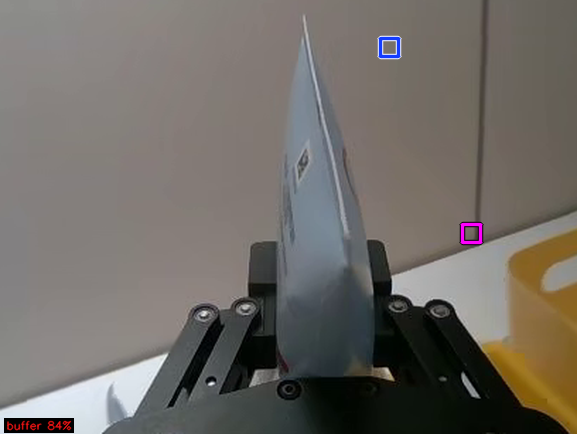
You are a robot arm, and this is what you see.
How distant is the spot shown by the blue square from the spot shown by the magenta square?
My estimate is 29.0 cm.
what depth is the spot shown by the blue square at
I'd say 54.6 cm.
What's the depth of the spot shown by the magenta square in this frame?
About 71.8 cm.
